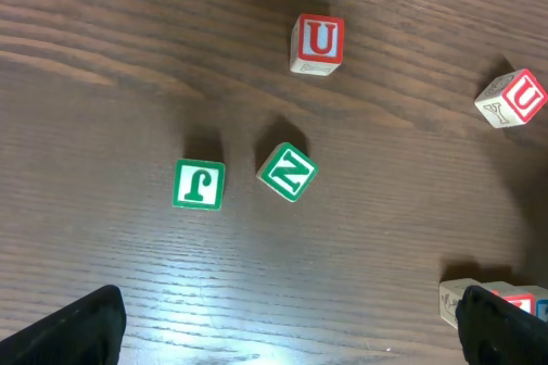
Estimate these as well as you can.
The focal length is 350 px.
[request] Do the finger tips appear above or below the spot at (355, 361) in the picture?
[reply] Above
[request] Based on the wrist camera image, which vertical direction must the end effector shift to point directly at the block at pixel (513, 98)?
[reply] Up
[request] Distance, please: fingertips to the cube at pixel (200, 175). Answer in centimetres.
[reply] 14.1 centimeters
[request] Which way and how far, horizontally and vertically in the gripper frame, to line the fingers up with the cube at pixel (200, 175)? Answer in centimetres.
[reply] Left by 5.4 centimeters, down by 2.1 centimeters
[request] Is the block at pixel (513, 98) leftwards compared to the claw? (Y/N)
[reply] N
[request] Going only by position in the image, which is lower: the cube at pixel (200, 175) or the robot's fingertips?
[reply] The robot's fingertips
